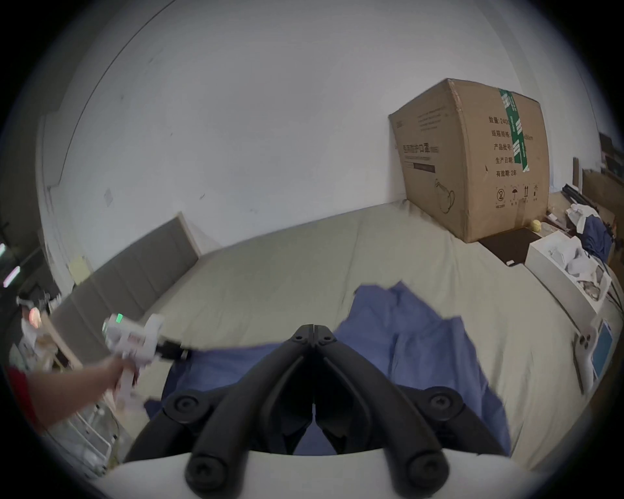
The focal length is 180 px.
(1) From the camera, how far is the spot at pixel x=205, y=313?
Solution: roughly 54.3 centimeters
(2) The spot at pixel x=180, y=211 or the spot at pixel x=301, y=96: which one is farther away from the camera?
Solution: the spot at pixel x=180, y=211
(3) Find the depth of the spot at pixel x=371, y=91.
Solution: roughly 72.2 centimeters
